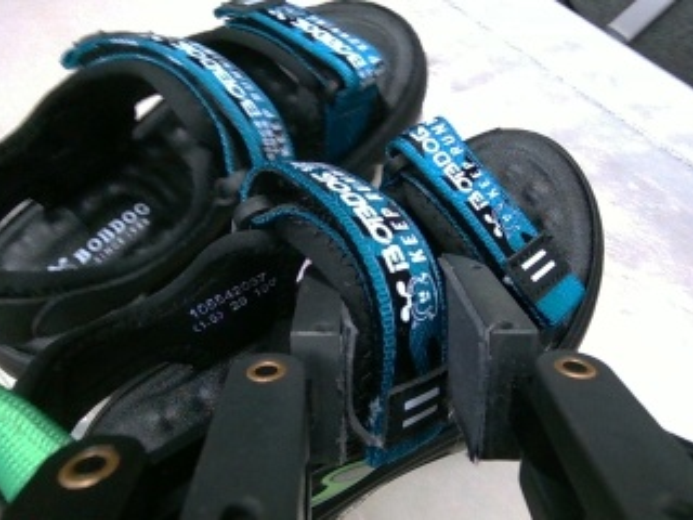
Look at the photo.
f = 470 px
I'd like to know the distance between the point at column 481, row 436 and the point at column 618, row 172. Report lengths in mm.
~157 mm
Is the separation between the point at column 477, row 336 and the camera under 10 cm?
yes
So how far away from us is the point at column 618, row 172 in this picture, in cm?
~18.7 cm
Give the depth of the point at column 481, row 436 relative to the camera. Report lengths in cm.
~7.4 cm
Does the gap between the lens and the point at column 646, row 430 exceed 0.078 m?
no
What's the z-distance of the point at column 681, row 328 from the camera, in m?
~0.169 m
